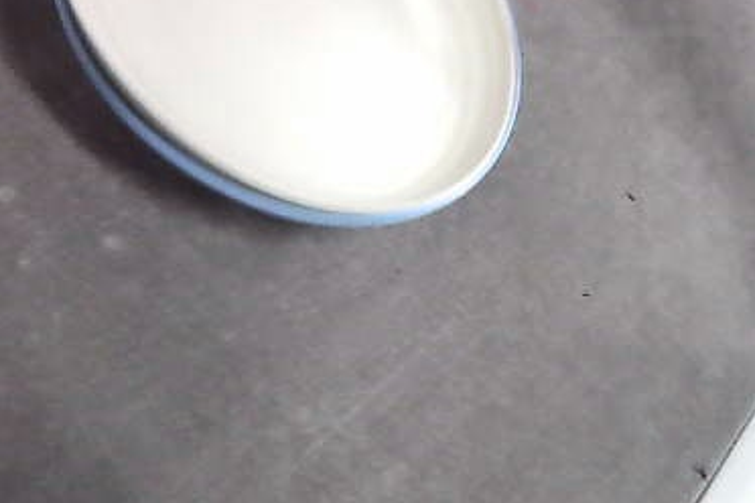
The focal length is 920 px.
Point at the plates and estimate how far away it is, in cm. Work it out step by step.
Position in the image: (289, 33)
Opposite edges: (78, 58), (520, 58)
Apparent span = 520 - 78 = 442 px
Physical span ≈ 20.5 cm
Depth = focal length * physical span / apparent span = 920 * 20.5 / 442 = 42.7 cm
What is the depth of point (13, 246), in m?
0.353
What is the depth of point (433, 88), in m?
0.457
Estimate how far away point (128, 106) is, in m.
0.364
